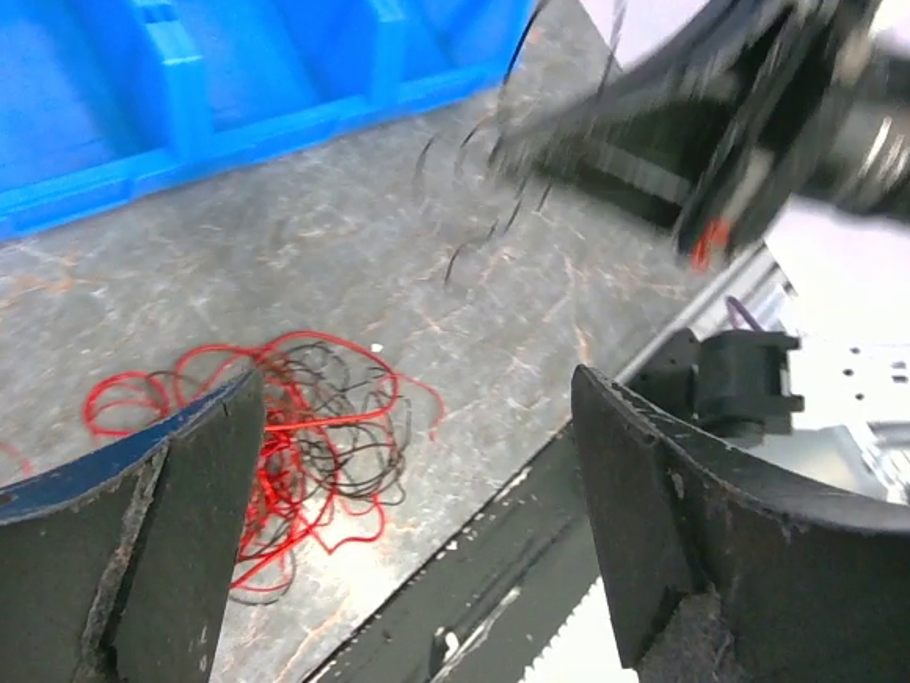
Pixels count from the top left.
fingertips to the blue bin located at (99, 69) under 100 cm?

yes

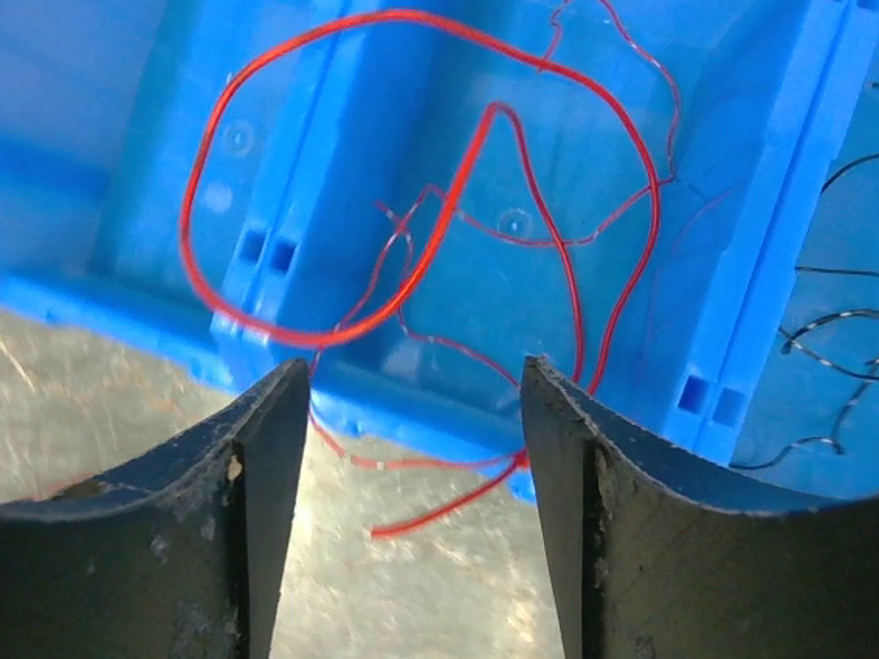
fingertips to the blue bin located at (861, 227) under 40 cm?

yes

